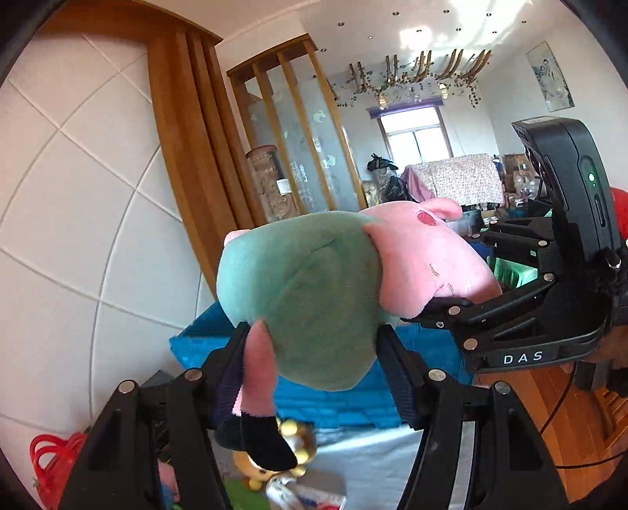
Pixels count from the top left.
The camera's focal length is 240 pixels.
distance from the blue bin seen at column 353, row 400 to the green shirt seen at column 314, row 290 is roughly three hundred three millimetres
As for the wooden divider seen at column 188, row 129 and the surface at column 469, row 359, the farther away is the wooden divider seen at column 188, row 129.
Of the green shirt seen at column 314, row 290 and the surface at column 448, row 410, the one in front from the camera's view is the surface at column 448, row 410.
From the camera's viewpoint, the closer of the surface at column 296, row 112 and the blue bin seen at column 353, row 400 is the blue bin seen at column 353, row 400.
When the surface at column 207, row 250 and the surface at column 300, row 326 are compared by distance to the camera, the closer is the surface at column 300, row 326.
